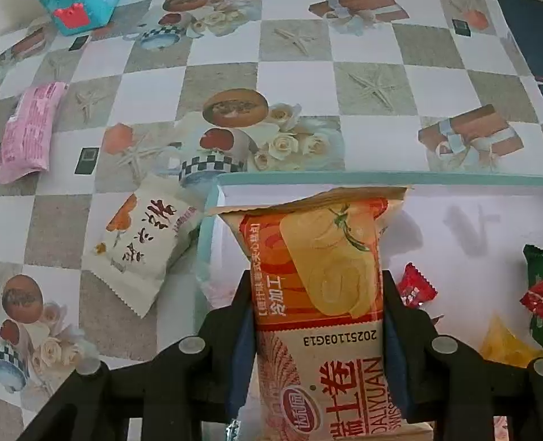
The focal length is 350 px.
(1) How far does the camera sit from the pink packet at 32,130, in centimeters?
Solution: approx. 23.9 centimeters
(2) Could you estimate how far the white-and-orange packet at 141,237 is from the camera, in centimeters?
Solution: approx. 21.9 centimeters
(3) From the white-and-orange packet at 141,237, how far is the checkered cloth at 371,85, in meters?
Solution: approx. 0.214 meters
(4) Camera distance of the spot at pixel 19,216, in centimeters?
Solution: approx. 25.0 centimeters
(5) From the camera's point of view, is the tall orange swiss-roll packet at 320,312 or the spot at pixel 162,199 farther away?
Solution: the spot at pixel 162,199
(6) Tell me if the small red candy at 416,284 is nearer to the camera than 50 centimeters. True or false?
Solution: true
